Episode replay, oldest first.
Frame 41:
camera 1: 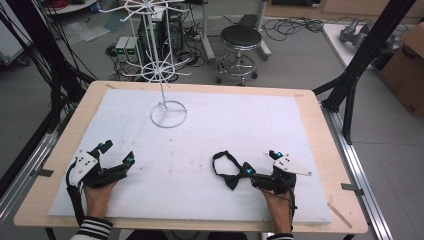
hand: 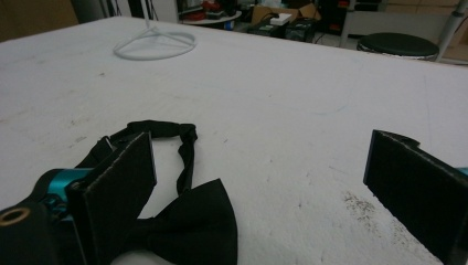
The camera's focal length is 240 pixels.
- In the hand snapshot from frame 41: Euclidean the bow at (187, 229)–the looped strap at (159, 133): 10.0 cm
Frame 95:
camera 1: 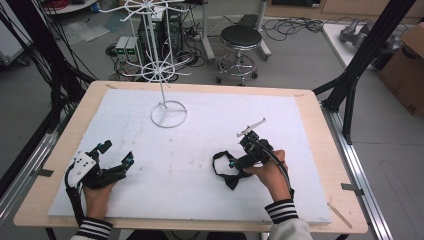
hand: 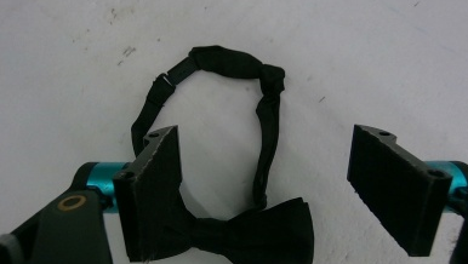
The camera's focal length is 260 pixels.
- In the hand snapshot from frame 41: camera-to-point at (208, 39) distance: 43.2 cm
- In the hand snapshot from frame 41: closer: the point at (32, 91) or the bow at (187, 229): the bow at (187, 229)
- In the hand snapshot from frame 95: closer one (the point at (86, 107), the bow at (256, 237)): the bow at (256, 237)
